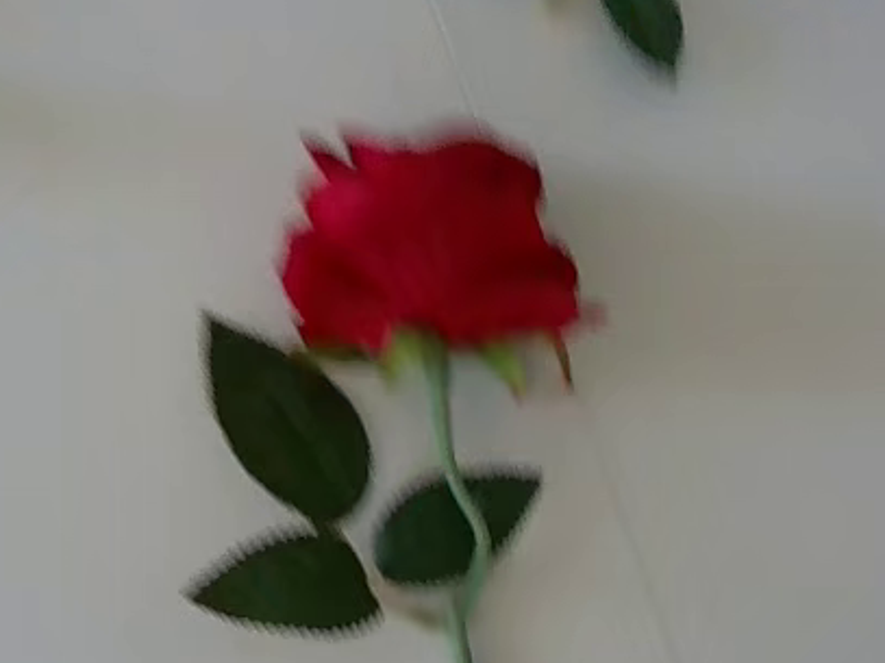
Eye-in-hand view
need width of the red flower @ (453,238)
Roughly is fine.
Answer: 7 cm
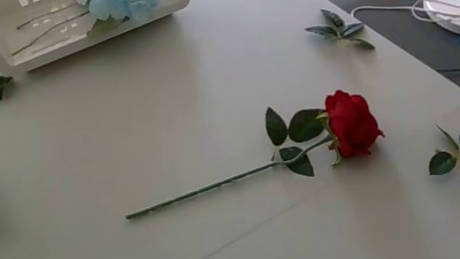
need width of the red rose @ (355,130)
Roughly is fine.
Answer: 5 cm
